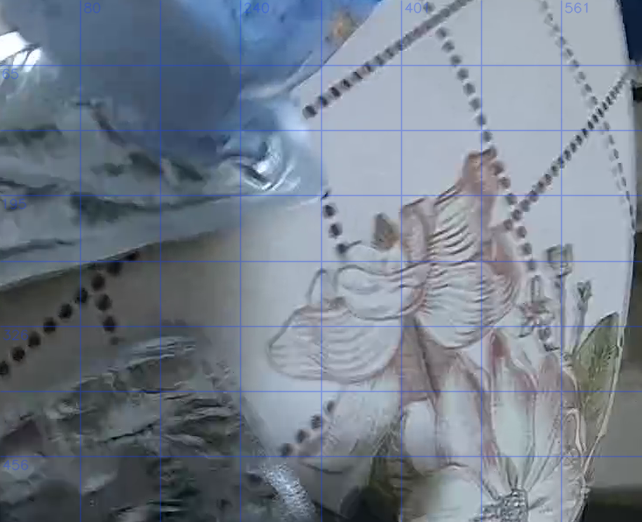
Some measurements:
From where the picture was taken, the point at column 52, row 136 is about 11 cm away.
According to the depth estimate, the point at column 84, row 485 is 10 cm from the camera.
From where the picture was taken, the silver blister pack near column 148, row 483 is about 10 cm away.
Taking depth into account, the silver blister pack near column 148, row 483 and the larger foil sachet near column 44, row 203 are 7 cm apart.
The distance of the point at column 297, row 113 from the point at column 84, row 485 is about 10 cm.
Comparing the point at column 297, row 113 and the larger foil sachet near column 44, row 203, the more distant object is the point at column 297, row 113.
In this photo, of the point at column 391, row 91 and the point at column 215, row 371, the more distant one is the point at column 391, row 91.
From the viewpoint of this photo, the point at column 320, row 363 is 12 cm away.
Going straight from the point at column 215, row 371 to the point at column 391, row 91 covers 9 cm.
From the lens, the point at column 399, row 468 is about 13 cm away.
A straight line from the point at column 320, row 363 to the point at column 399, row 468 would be 3 cm long.
